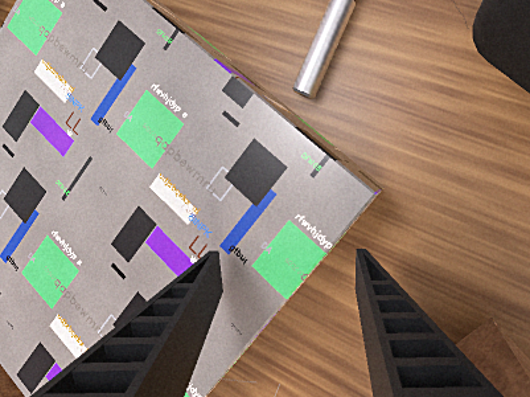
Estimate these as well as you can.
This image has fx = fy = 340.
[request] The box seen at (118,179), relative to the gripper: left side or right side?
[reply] Left
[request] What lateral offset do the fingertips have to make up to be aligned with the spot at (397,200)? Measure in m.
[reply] 0.048 meters to the right
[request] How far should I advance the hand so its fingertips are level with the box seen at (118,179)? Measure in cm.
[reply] About 2.7 centimeters
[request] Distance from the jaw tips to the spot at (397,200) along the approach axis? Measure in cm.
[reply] About 4.9 centimeters
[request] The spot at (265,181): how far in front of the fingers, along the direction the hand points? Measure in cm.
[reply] About 1.2 centimeters
